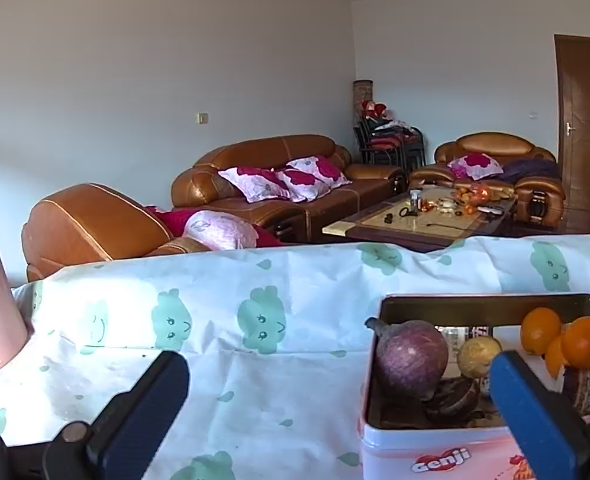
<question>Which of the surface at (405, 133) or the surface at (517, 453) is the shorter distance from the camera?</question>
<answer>the surface at (517, 453)</answer>
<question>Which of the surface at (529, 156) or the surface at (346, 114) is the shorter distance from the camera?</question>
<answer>the surface at (529, 156)</answer>
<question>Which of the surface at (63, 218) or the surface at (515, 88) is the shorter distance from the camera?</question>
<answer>the surface at (63, 218)</answer>
